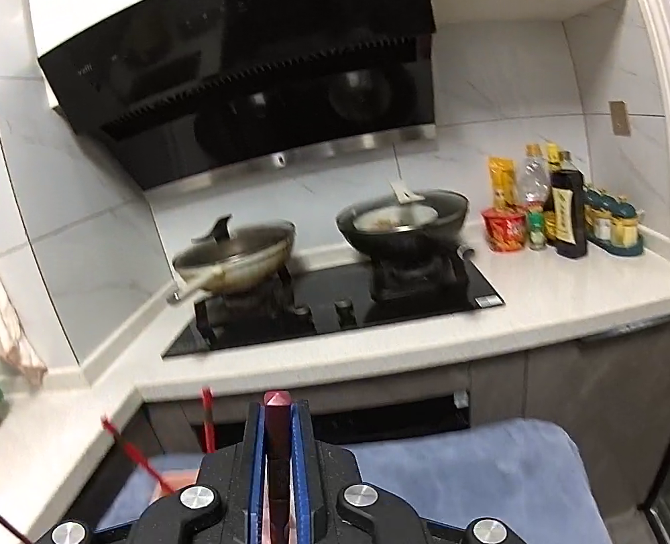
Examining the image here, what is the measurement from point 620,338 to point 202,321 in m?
0.964

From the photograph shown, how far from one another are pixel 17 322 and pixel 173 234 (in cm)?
63.0

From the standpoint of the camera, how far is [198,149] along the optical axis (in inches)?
42.61

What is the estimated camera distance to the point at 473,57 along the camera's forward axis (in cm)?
107.8

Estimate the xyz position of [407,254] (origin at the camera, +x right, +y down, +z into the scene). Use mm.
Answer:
(162, -41, 918)

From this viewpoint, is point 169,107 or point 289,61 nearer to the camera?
point 289,61

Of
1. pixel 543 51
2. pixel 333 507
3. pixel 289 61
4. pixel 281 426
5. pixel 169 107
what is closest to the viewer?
pixel 333 507

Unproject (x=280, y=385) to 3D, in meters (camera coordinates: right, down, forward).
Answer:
(-0.101, 0.212, 0.753)

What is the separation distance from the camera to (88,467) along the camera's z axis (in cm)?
56.9

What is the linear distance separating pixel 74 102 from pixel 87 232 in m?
0.339

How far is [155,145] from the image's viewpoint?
41.21 inches

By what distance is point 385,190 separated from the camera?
1.222 meters

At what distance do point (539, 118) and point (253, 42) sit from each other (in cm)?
86.9

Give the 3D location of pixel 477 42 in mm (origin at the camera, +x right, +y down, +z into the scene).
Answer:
(445, -691, 1061)

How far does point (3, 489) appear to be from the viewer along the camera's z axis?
46.9 centimetres

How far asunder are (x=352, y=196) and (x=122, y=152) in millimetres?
686

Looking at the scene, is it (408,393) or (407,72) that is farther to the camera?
(407,72)

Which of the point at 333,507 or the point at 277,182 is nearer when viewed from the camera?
the point at 333,507

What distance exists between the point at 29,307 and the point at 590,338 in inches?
46.99

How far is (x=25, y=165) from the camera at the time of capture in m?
0.703

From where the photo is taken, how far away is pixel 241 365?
78.1 centimetres

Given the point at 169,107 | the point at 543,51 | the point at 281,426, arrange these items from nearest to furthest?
the point at 281,426 < the point at 169,107 < the point at 543,51

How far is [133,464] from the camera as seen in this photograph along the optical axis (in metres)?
0.706
